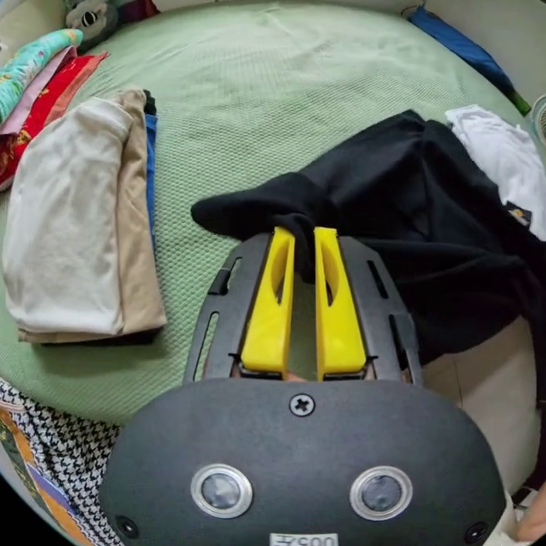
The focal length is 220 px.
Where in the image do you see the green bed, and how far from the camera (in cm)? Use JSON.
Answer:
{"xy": [272, 73], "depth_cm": 33.7}

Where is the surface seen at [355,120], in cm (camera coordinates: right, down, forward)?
(14.1, -26.9, 30.5)

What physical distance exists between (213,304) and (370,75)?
0.586 m

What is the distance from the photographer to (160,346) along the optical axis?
25.8cm

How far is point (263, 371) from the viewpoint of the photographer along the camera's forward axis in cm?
6.9

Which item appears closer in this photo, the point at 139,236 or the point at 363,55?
the point at 139,236

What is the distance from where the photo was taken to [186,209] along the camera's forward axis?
275 millimetres

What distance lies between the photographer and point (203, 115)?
1.006 ft

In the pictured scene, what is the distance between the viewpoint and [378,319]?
73 millimetres

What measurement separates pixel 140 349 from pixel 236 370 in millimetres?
258

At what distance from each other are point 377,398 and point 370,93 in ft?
1.700

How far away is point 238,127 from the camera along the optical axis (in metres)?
0.300

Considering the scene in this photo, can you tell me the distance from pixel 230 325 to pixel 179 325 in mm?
215

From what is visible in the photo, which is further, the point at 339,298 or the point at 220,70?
the point at 220,70

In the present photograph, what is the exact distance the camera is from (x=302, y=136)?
0.299m

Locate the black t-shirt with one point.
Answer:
[427,212]

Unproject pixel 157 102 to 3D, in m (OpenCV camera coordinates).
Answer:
(-0.249, -0.323, 0.319)

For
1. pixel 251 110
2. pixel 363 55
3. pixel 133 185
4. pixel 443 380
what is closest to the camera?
pixel 133 185

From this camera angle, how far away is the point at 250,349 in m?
0.072
